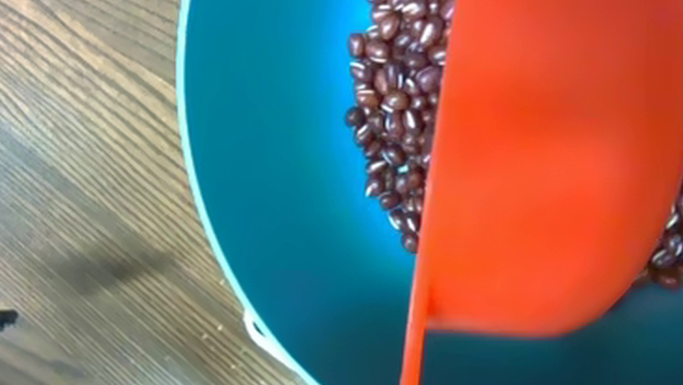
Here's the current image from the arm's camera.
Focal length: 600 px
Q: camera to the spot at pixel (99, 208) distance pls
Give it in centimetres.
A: 31.2 centimetres
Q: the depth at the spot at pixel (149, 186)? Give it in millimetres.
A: 296 millimetres
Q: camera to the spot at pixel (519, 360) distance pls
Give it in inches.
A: 6.2 inches
